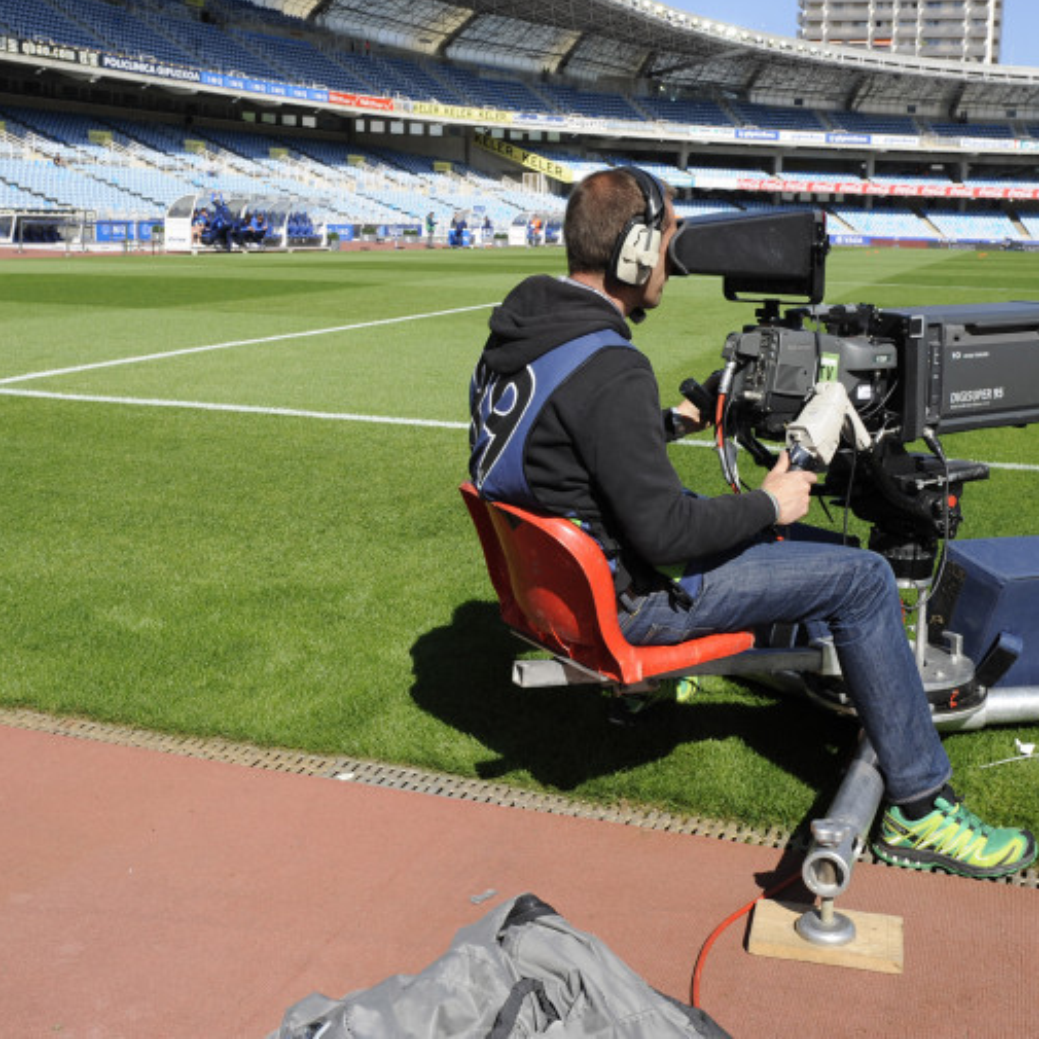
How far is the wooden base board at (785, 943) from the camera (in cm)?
268.2
